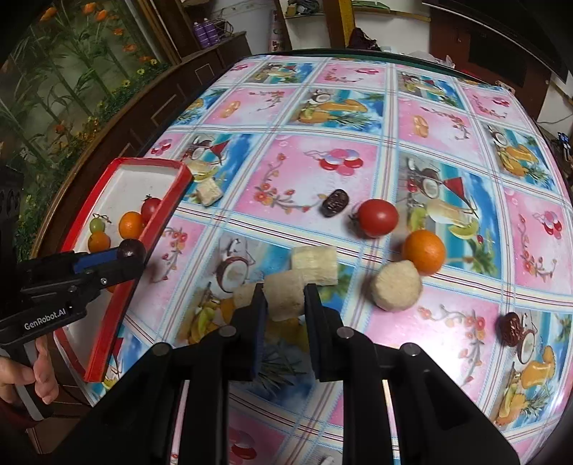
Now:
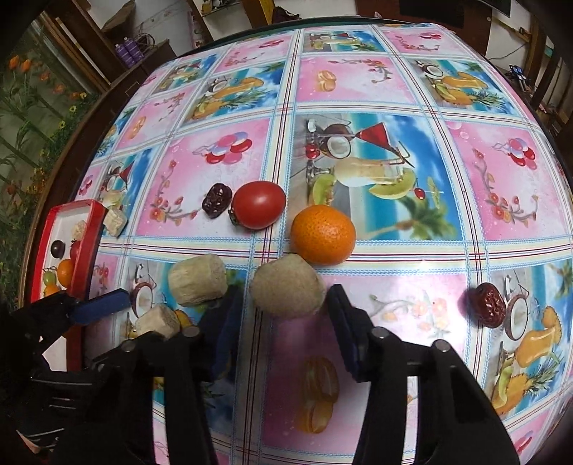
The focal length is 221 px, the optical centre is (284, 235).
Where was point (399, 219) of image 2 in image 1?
[465, 254]
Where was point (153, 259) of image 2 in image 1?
[253, 238]
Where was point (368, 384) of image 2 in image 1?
hidden
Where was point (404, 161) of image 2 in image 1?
[473, 212]
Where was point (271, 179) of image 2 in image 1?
[380, 199]
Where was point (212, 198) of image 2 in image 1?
[336, 200]
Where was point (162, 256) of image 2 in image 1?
[266, 237]
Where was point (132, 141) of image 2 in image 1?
[225, 121]
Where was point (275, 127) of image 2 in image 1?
[382, 155]
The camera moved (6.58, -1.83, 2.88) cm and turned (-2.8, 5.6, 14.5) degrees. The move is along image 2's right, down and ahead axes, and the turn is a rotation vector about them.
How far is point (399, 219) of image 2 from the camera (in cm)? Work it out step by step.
Match in image 1: (465, 254)
Lens distortion: too large to triangulate
Depth by eye ~ 12.7 cm
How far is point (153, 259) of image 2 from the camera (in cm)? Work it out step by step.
Match in image 1: (253, 238)
Lens distortion: too large to triangulate
Depth by eye ~ 16.2 cm
